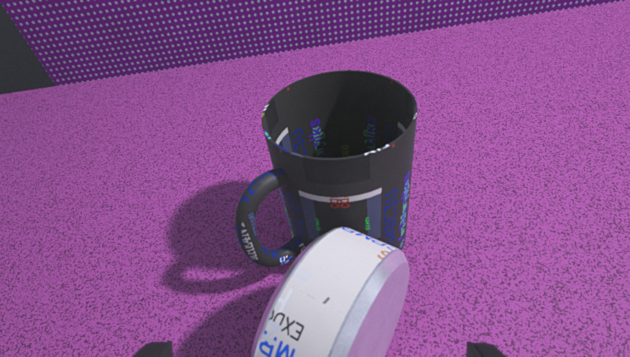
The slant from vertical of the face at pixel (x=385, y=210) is 0°.
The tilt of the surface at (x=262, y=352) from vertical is 42°.
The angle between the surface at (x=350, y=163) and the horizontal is 90°.
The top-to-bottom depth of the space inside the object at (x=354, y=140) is 9.0 cm.
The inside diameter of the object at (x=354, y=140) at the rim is 7.6 cm.
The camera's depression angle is 44°.
